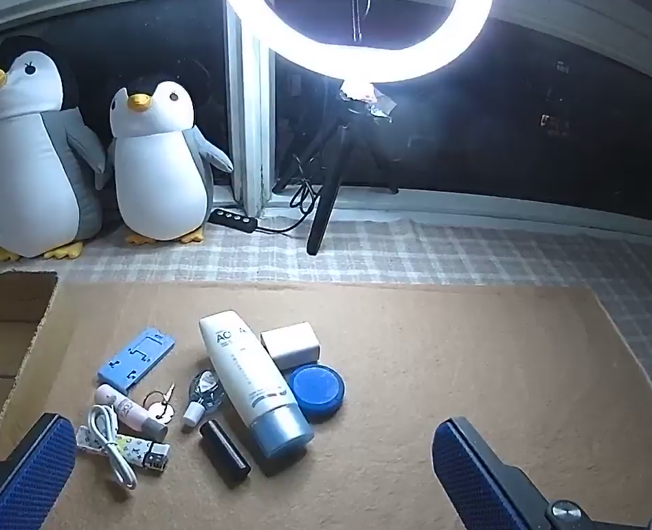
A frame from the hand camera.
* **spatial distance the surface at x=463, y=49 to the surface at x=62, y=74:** 18.0 inches.
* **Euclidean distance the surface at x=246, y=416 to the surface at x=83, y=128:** 15.9 inches.
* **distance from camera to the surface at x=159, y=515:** 9.7 inches.
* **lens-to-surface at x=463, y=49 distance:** 14.3 inches.
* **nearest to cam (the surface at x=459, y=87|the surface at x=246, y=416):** The surface at x=246, y=416.
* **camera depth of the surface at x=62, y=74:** 16.3 inches.
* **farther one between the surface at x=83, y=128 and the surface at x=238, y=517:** The surface at x=83, y=128.
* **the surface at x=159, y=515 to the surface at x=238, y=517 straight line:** 2.3 inches.
